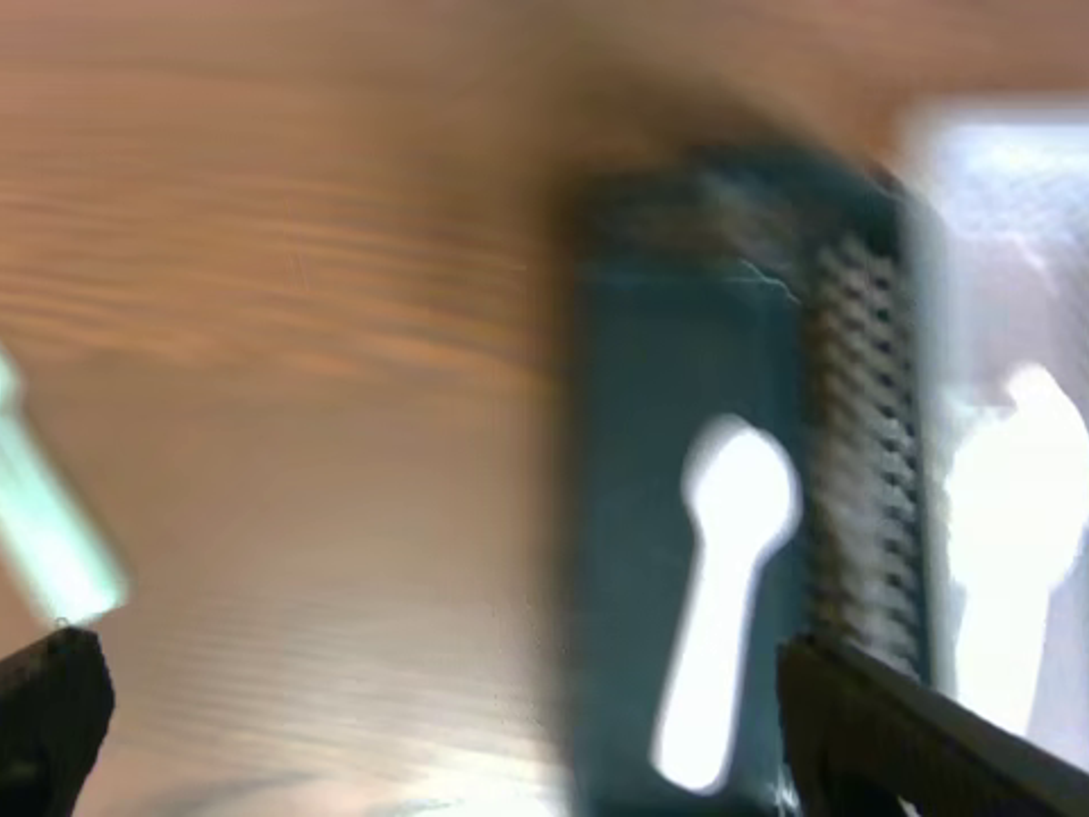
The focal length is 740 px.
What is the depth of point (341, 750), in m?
0.334
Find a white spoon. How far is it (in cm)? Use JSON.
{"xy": [738, 479], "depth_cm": 33.8}
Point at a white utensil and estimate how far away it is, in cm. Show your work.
Position in the image: (1022, 484)
Opposite edges: (948, 525), (1074, 564)
Apparent size = sqrt((1074 - 948)^2 + (564 - 525)^2) = 132 px
Actual size: about 6.0 cm
Depth = focal length * actual size / apparent size = 740 * 6.0 / 132 = 33.6 cm
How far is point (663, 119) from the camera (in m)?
0.360
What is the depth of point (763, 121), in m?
0.358
